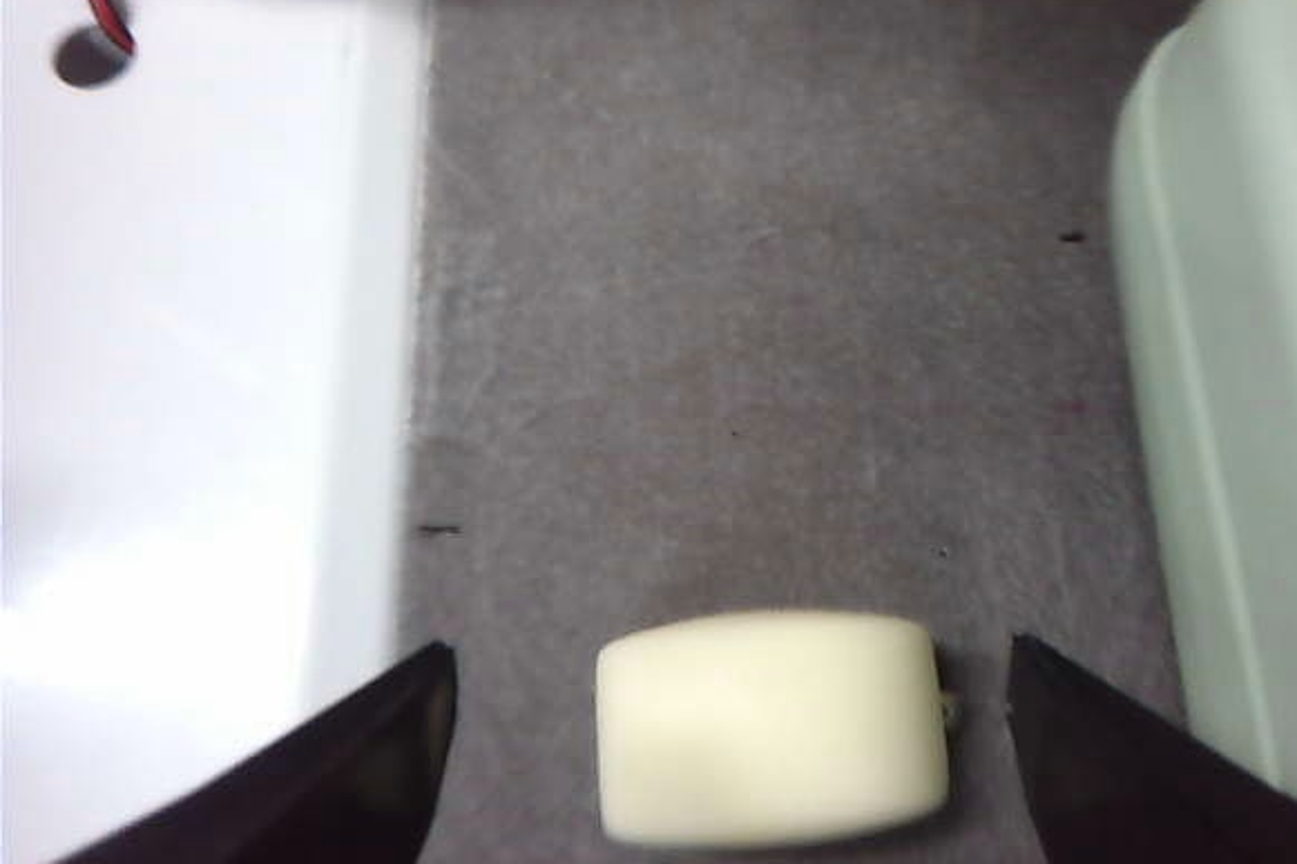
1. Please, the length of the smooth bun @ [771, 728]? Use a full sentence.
The longest side of the smooth bun @ [771, 728] is approximately 61 millimetres.
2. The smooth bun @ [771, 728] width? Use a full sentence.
The physical width of the smooth bun @ [771, 728] comes out to 37 millimetres.
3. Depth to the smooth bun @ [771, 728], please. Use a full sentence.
From the look of it, the smooth bun @ [771, 728] is 162 millimetres from the camera.
